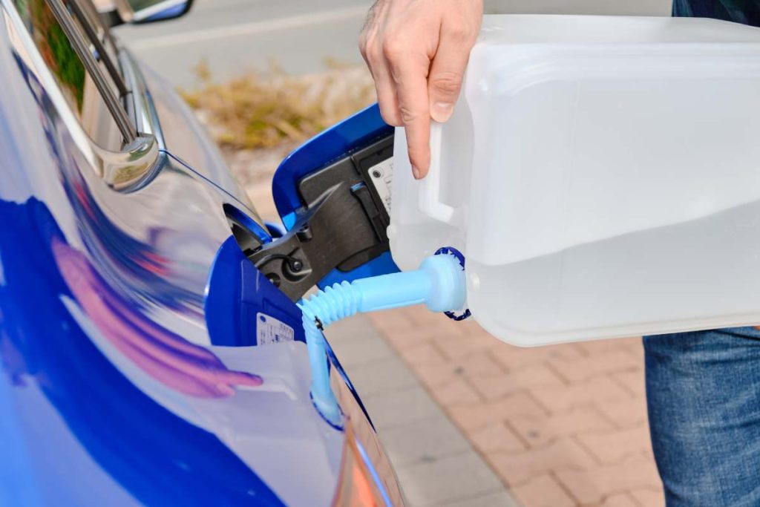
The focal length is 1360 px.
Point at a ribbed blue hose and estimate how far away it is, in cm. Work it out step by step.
Location: (370, 298)
Endpoints: (309, 355), (453, 257)
Span in the image = sqrt((453 - 309)**2 + (355 - 257)**2) = 174 px
True span ~ 13.2 cm
Depth = focal length * true span / span in the image = 1360 * 13.2 / 174 = 103.2 cm
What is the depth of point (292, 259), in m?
1.26
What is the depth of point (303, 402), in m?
0.94
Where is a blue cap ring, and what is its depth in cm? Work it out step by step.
Location: (462, 263)
Endpoints: (450, 246), (460, 320)
Span in the image = sqrt((460 - 450)**2 + (320 - 246)**2) = 75 px
True span ~ 6.0 cm
Depth = focal length * true span / span in the image = 1360 * 6.0 / 75 = 108.8 cm
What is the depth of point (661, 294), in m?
1.12
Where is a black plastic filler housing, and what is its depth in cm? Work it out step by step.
Location: (330, 223)
Endpoints: (279, 287), (391, 133)
Span in the image = sqrt((391 - 279)**2 + (287 - 133)**2) = 190 px
True span ~ 18.5 cm
Depth = focal length * true span / span in the image = 1360 * 18.5 / 190 = 132.4 cm
